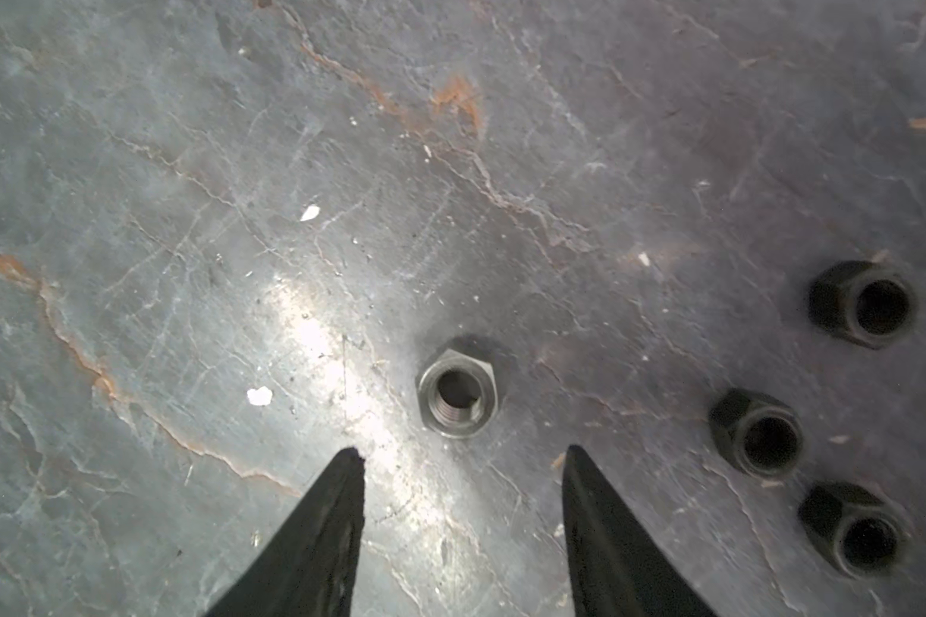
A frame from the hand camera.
Is it accurate to tell a viewer of this photo that the black nut at pixel [755, 426] sits on the right side of the silver nut at pixel [458, 396]?
yes

Were this image turned on its side clockwise, would the silver nut at pixel [458, 396] be shown above or below the black nut at pixel [755, 426]?
above

